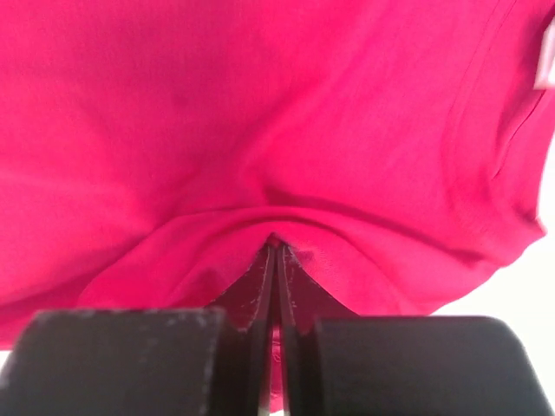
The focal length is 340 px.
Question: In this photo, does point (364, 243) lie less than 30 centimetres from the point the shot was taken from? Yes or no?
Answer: Yes

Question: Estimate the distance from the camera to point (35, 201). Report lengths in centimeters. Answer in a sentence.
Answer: Relative to the camera, point (35, 201) sits at a depth of 16.6 centimetres.

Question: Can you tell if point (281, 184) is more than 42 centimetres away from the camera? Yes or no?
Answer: No

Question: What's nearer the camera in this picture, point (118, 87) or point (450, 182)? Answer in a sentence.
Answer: In the comparison between point (118, 87) and point (450, 182), the closer to the camera is point (118, 87).

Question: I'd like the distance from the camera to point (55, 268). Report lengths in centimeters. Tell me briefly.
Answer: Measured from the camera, point (55, 268) is 18.3 centimetres away.

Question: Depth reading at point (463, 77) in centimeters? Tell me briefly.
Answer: The depth at point (463, 77) is 17.0 centimetres.

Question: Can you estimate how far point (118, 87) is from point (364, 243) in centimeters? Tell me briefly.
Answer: As the crow flies, point (364, 243) to point (118, 87) is 15.0 centimetres.

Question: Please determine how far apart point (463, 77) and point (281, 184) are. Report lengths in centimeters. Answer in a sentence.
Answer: Measured point to point, point (463, 77) and point (281, 184) are 10.7 centimetres apart.

